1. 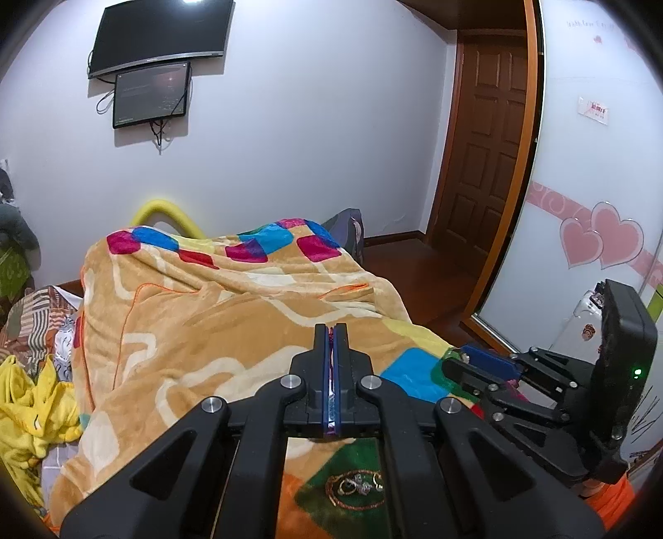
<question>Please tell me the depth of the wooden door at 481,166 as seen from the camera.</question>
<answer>~1.59 metres</answer>
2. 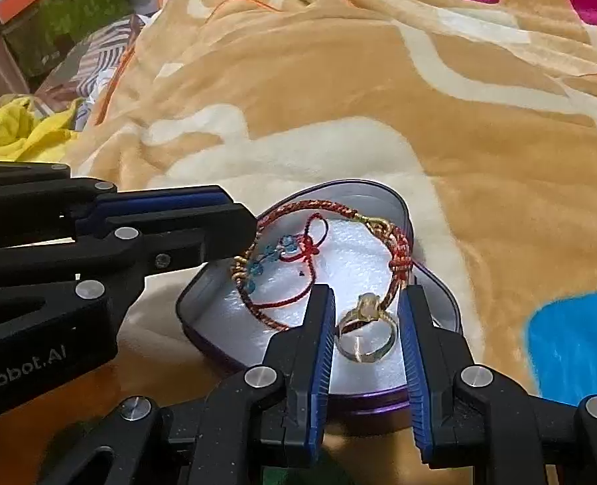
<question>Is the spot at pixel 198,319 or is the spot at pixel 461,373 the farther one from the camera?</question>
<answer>The spot at pixel 198,319</answer>
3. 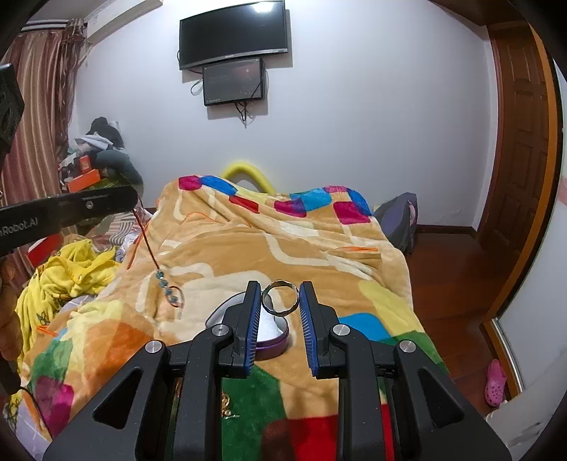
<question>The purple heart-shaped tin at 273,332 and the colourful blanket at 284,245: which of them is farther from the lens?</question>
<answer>The colourful blanket</answer>
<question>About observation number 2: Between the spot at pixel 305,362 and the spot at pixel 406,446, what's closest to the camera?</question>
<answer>The spot at pixel 305,362</answer>
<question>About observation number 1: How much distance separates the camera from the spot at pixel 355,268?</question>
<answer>~0.75 metres</answer>
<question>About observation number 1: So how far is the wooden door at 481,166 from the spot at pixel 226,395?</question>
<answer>~2.05 metres</answer>
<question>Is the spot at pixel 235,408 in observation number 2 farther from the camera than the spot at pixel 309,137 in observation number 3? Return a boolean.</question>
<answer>False</answer>
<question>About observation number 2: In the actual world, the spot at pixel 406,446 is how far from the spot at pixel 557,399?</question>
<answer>~0.06 metres</answer>
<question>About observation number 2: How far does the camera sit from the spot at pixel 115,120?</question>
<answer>~0.33 metres</answer>
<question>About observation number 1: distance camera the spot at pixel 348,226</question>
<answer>~1.54 metres</answer>
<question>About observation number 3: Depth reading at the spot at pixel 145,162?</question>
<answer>~1.49 metres</answer>
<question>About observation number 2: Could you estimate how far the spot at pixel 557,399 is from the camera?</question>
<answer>~0.12 metres</answer>
